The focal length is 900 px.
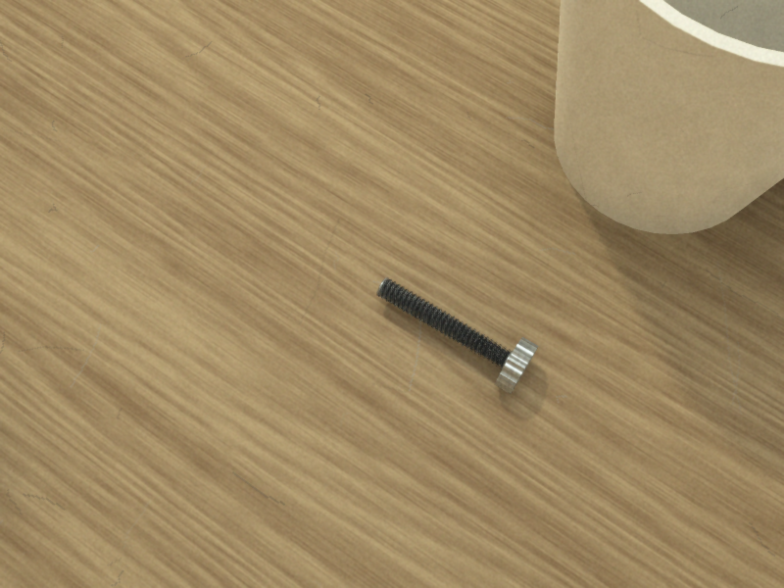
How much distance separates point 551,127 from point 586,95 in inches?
2.18

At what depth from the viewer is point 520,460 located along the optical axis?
231 mm

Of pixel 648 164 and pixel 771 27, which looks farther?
pixel 771 27

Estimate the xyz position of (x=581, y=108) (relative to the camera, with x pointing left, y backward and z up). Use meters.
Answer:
(-0.046, -0.218, 0.045)

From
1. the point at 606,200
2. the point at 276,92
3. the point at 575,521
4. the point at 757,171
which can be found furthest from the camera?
the point at 276,92

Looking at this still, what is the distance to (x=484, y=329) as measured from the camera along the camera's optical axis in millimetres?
244

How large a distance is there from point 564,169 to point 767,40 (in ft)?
0.213

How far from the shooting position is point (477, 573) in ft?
0.727

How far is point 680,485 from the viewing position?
22.9cm

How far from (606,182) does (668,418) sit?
6.4 cm

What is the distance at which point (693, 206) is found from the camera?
0.230 m

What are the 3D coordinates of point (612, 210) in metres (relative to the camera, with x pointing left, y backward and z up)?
(-0.061, -0.249, 0.023)

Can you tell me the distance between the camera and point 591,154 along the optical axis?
231mm

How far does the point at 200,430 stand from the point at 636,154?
129 mm

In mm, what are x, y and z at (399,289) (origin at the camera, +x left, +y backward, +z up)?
(-2, -238, 1)

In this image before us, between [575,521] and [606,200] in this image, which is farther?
[606,200]

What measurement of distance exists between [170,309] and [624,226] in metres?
0.128

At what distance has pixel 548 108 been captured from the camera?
268 mm

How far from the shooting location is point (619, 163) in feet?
0.727

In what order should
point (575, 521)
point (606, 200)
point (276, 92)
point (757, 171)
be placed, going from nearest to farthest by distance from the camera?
1. point (757, 171)
2. point (575, 521)
3. point (606, 200)
4. point (276, 92)

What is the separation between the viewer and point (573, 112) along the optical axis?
0.739 ft

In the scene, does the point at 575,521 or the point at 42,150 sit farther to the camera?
the point at 42,150
